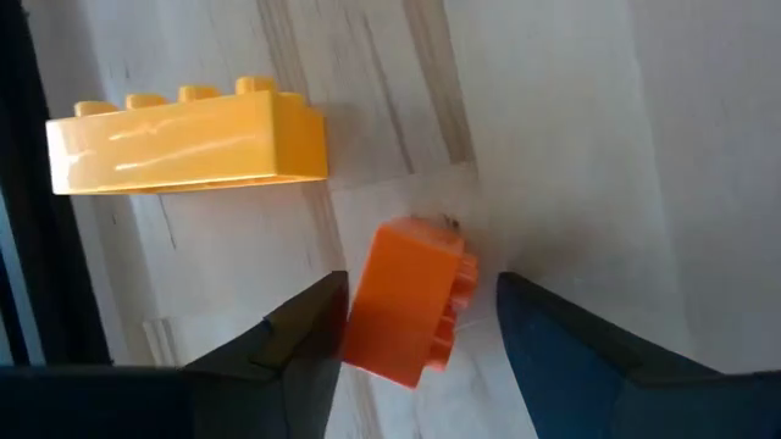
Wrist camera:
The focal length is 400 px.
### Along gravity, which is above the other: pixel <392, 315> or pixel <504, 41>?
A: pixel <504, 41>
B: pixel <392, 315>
B

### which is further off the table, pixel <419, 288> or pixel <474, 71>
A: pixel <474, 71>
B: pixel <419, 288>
B

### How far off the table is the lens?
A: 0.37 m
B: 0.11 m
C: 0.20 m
B

